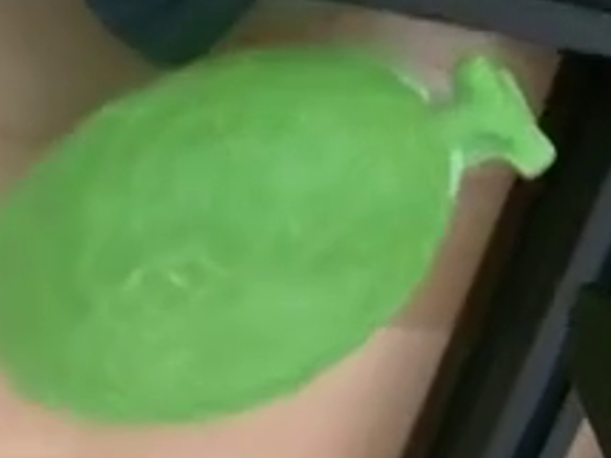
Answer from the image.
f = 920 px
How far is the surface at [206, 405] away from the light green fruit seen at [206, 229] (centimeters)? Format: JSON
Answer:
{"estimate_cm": 2.6}
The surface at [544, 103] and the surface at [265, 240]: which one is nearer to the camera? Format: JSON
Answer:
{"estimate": "surface at [265, 240]"}
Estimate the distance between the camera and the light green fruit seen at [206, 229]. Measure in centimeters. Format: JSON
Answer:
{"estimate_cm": 11.9}
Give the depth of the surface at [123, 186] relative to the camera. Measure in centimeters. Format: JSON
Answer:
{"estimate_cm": 12.0}
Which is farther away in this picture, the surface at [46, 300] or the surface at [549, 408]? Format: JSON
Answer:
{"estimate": "surface at [549, 408]"}
